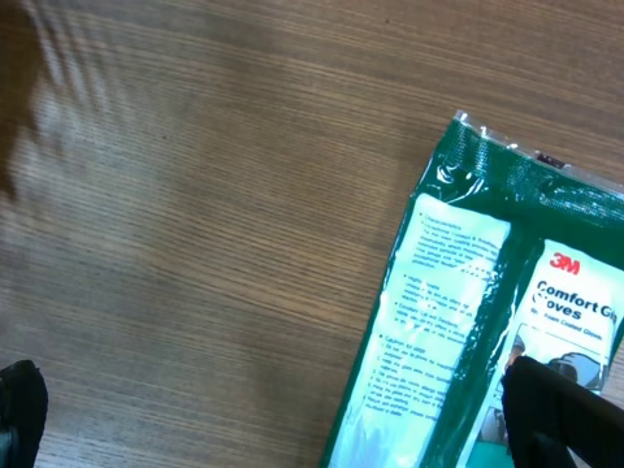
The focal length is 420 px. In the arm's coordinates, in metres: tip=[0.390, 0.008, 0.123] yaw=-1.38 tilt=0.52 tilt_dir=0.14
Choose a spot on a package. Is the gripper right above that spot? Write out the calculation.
Package: pixel (515, 280)
Where the gripper would land: (275, 313)
Error right in the picture ≈ 0.126 m
Error up in the picture ≈ 0.018 m
Picture right, in the arm's axes = (cos(yaw), sin(yaw)) = (cos(-1.38), sin(-1.38)) = (0.190, -0.982)
Picture up, in the arm's axes = (-sin(yaw), cos(yaw)) = (0.982, 0.190)
Move = error right * picture right + error up * picture up = 0.126 * (0.190, -0.982) + 0.018 * (0.982, 0.190) = (0.042, -0.120) m
Target = tip + move = (0.390, 0.008) + (0.042, -0.120) = (0.432, -0.112) m
Distance to move = sqrt(0.042^2 + (-0.120)^2) = 0.127 m
Lined up (within 0.02 m)? 0.127 >= 0.02, so no
